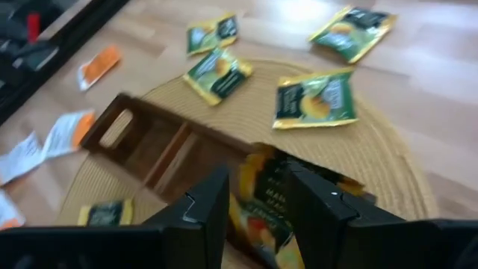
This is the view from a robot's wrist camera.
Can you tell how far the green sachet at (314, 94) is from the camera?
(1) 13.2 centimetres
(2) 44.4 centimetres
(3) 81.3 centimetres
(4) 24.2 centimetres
4
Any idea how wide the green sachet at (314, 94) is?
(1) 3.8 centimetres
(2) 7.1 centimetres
2
